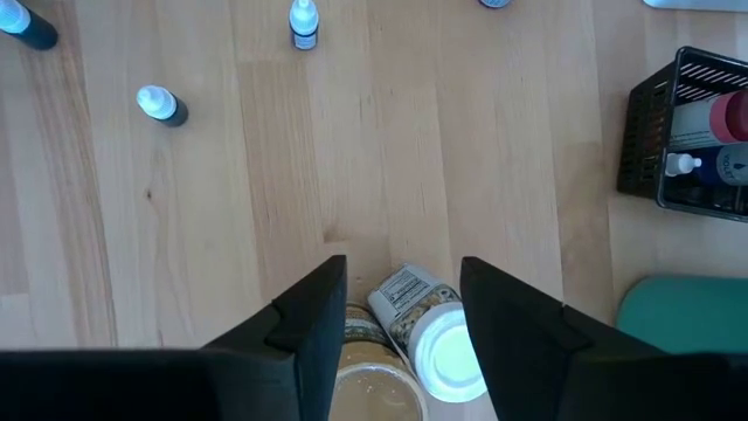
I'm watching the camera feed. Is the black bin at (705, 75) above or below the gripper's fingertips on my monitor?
above
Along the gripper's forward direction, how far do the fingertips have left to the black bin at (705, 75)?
approx. 20.3 cm
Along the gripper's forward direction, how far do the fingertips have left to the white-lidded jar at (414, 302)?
approx. 8.3 cm
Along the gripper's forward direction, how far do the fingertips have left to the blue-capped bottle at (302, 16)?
approx. 15.8 cm
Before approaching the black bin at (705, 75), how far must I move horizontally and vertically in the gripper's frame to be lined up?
right 23.7 cm, up 5.0 cm
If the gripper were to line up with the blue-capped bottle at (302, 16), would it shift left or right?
left
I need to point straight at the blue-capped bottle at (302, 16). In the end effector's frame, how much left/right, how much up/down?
left 5.3 cm, up 8.4 cm
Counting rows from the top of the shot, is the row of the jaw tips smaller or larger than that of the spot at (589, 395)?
smaller
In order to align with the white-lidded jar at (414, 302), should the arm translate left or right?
right
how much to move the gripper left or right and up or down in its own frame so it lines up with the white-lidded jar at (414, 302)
right 1.2 cm, down 6.7 cm
